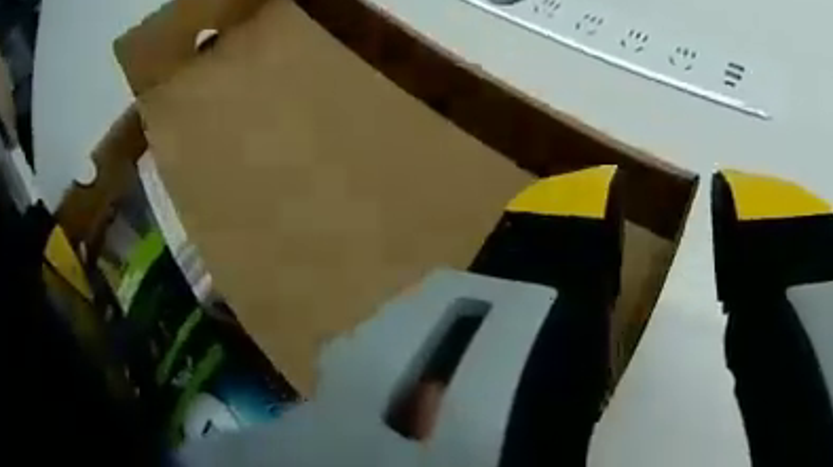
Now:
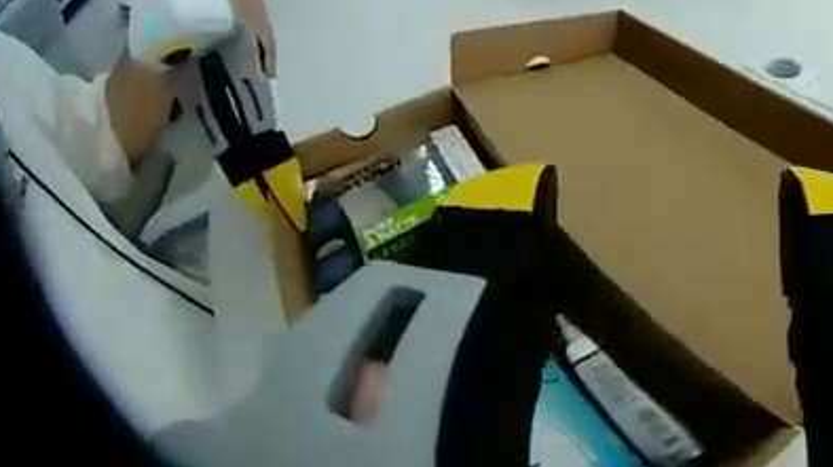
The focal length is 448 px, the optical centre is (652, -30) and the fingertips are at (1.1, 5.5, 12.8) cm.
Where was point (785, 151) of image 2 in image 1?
[473, 127]
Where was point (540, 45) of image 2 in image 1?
[197, 19]
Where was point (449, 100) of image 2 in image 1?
[135, 120]
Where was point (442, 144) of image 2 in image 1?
[144, 175]
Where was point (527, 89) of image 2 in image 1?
[211, 74]
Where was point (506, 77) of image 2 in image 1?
[188, 65]
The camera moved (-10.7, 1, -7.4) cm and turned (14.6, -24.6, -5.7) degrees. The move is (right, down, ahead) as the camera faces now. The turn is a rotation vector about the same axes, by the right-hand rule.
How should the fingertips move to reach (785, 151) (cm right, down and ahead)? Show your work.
Match in image 1: (473, 127)
Lens distortion: too large to triangulate
Depth ≈ 27.2 cm
Right of the camera ≈ 8.8 cm
Down from the camera ≈ 12.0 cm
From the fingertips = (right, down, depth) - fingertips = (8.8, 12.0, 27.2) - (1.1, 5.5, 12.8) = (7.7, 6.5, 14.4) cm
Between the fingers? no
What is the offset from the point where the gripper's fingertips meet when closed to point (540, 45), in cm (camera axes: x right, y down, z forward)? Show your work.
Match in image 1: (197, 19)
Lens distortion: too large to triangulate
Depth ≈ 34.2 cm
Right of the camera ≈ -8.9 cm
Down from the camera ≈ 5.9 cm
From the fingertips = (right, down, depth) - fingertips = (-8.9, 5.9, 34.2) - (1.1, 5.5, 12.8) = (-10.0, 0.4, 21.4) cm
Between the fingers? no
